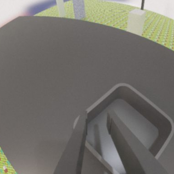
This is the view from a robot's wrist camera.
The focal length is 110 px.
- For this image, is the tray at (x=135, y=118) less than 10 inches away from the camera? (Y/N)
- Y.
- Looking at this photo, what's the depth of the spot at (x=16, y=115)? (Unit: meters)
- About 0.20 meters.
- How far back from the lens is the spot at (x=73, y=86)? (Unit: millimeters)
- About 231 millimeters.
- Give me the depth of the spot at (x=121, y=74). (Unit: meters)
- About 0.24 meters.
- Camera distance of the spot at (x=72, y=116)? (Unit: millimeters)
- About 193 millimeters.
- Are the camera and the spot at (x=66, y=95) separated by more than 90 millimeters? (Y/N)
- Y.
